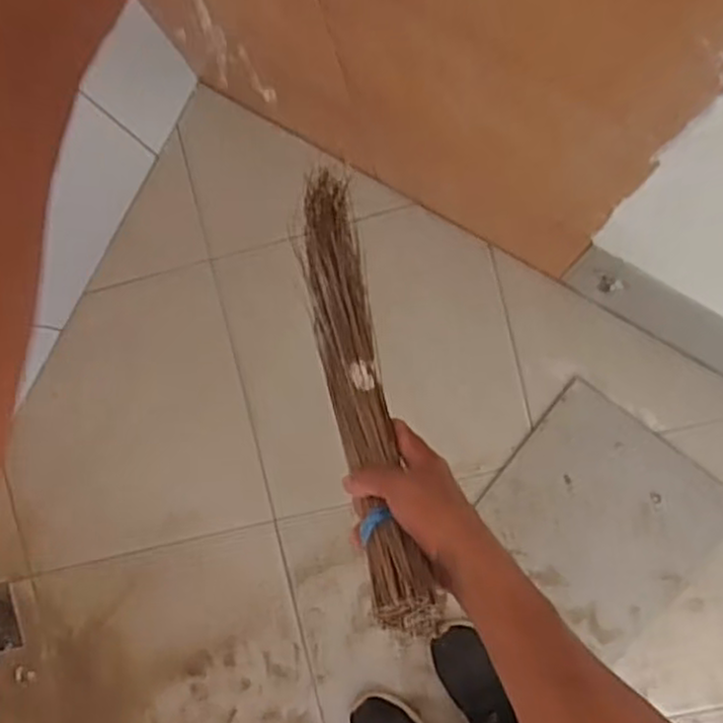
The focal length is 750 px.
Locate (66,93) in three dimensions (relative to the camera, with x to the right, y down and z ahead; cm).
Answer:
(-11.0, -9.9, 29.3)

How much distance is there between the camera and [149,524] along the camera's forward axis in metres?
1.270

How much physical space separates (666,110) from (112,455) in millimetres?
1062

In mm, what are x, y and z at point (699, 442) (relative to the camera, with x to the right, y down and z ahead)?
(513, 126, 1128)

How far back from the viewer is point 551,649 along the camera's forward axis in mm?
442

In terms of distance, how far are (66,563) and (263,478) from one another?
1.286ft

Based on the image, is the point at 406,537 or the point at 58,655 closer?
the point at 406,537

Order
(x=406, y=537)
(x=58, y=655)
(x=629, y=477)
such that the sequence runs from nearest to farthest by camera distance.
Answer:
1. (x=406, y=537)
2. (x=629, y=477)
3. (x=58, y=655)

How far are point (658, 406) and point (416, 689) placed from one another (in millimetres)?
586

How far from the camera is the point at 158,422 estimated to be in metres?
1.288

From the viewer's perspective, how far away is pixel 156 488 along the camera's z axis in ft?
4.185

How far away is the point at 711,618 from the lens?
1110mm

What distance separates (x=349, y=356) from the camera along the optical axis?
71.7 cm

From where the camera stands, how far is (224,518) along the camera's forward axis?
4.073 feet

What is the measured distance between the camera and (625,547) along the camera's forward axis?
1.145 m

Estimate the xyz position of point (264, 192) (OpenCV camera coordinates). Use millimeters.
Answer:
(-152, -260, 1206)

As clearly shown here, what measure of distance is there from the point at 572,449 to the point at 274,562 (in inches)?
20.36

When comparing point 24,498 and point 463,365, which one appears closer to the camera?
point 463,365

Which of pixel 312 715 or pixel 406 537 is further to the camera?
pixel 312 715

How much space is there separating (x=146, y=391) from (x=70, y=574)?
1.144ft

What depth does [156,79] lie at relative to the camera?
1.246 m

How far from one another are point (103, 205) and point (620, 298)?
84.2 cm

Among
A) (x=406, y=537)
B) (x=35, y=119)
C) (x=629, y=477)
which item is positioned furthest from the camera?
(x=629, y=477)
